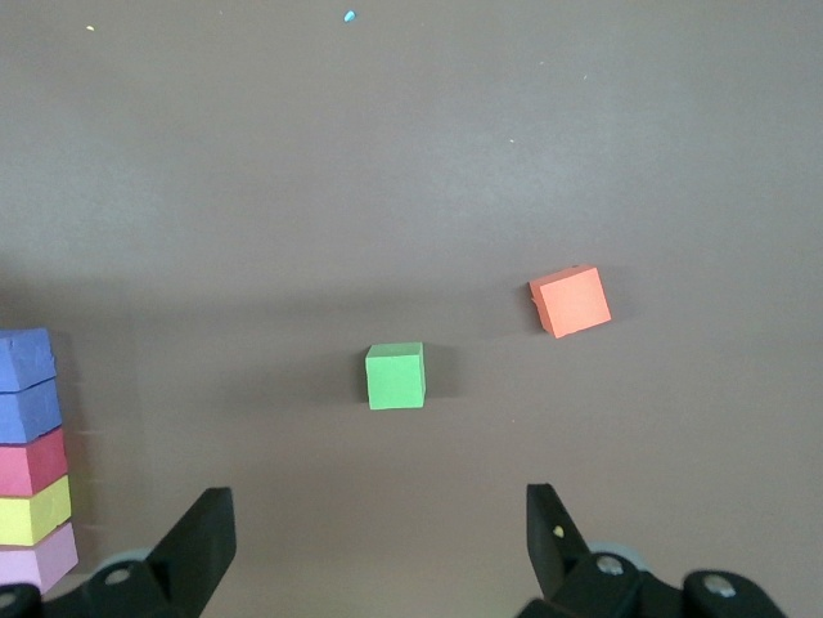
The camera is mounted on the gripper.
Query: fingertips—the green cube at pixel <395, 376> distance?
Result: 378 millimeters
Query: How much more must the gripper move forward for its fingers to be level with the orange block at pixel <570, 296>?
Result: 356 millimeters
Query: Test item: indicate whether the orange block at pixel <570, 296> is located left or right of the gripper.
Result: right
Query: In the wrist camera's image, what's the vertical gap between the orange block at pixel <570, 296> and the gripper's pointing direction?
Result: up by 33 millimeters
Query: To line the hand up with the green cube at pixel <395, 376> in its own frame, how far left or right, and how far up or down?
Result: left by 6 millimeters; down by 55 millimeters
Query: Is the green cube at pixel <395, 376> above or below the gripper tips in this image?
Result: above
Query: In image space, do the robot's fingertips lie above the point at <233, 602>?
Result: yes
